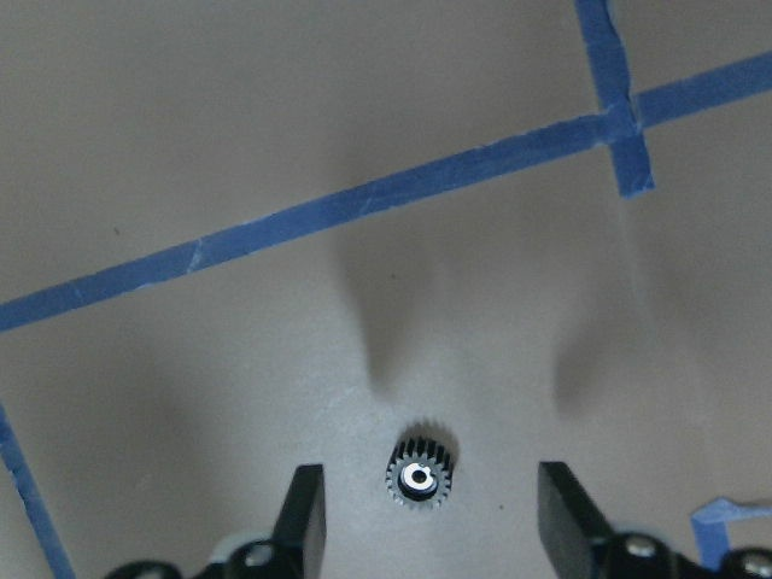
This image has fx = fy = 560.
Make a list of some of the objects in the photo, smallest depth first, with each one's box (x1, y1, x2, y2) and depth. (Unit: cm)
1. blue tape: [636, 52, 772, 128]; 15.3 cm
2. blue tape: [575, 0, 655, 198]; 15.7 cm
3. blue tape: [0, 116, 619, 332]; 16.7 cm
4. blue tape: [691, 498, 772, 571]; 17.9 cm
5. small black gear: [386, 438, 452, 510]; 18.8 cm
6. blue tape: [0, 404, 76, 579]; 21.7 cm

